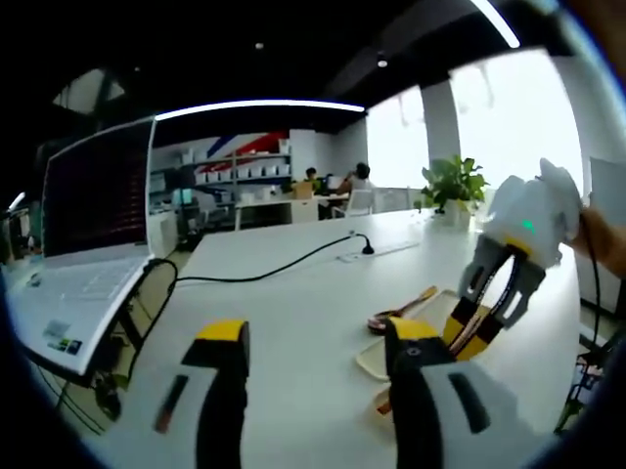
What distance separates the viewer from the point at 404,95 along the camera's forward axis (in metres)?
2.86

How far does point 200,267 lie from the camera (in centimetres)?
51.8

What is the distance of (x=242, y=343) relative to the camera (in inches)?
3.43

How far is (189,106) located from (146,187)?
165.94 inches

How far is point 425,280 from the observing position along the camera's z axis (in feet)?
1.27

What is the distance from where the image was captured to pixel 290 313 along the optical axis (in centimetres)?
31.9

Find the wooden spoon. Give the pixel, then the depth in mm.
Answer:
(401, 310), 296 mm

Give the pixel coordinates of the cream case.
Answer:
(377, 362)

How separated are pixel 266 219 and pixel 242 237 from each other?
3.38m

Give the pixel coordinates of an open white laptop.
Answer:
(88, 234)

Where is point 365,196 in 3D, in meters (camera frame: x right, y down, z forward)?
(0.621, -0.457, 2.661)

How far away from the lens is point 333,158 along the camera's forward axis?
18.154 feet

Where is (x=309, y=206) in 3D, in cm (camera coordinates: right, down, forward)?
(-13.8, -36.3, 302.9)

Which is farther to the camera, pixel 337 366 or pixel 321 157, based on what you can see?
pixel 321 157

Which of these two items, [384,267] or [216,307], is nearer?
[216,307]

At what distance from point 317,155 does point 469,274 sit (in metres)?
5.59

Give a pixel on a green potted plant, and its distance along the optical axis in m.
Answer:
(451, 186), 0.845 m

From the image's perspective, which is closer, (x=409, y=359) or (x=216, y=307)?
(x=409, y=359)

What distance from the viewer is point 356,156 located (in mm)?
4765

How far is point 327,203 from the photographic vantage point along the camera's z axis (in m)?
3.71

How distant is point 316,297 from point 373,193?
2450mm

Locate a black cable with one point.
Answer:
(275, 271)
